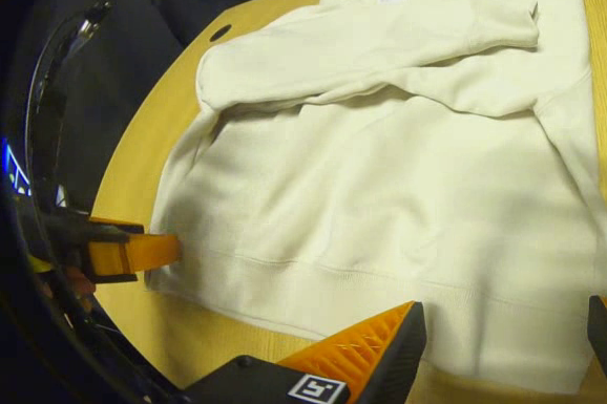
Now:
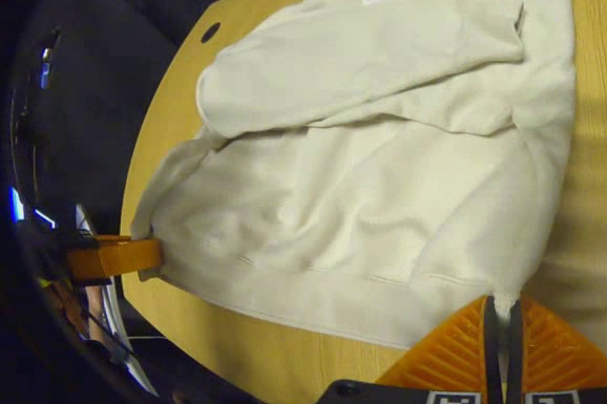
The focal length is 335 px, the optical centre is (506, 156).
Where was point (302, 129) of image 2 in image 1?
[299, 106]
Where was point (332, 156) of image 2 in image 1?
[330, 134]
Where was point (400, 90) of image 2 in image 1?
[407, 66]
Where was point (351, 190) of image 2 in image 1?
[336, 165]
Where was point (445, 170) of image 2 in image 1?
[449, 149]
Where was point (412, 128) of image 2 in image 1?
[416, 105]
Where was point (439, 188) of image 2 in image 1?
[440, 168]
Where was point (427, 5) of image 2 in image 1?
[442, 6]
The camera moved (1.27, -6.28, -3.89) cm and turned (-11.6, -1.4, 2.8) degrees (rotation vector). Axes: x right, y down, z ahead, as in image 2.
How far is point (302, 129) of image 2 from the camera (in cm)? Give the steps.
Match in image 1: (299, 106)
Lens distortion: too large to triangulate
Estimated depth ≈ 29.8 cm
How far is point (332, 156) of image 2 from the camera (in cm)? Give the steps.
Match in image 1: (330, 134)
Lens distortion: too large to triangulate
Estimated depth ≈ 27.5 cm
